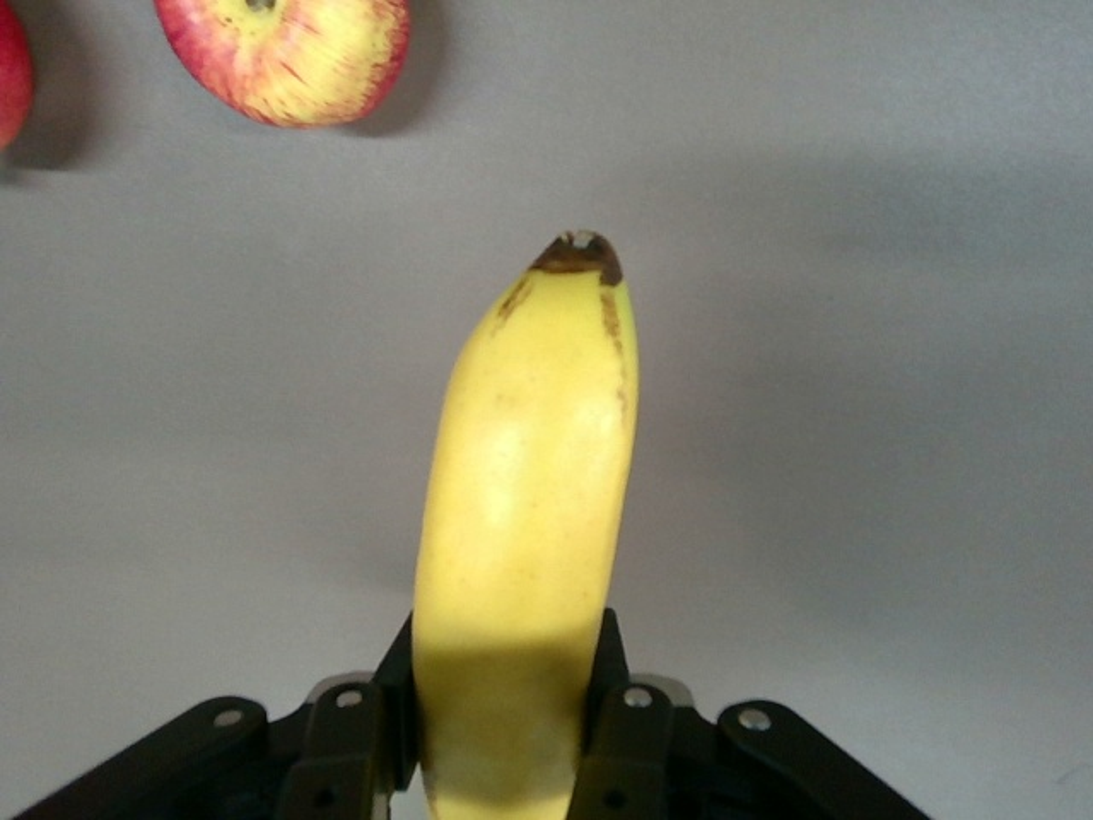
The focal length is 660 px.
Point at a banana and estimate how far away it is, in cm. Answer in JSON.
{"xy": [533, 451], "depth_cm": 10.8}
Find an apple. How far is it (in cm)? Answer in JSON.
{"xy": [298, 64], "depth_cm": 19.9}
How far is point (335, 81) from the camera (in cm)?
20.6
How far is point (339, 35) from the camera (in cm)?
19.7
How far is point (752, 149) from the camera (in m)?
0.257
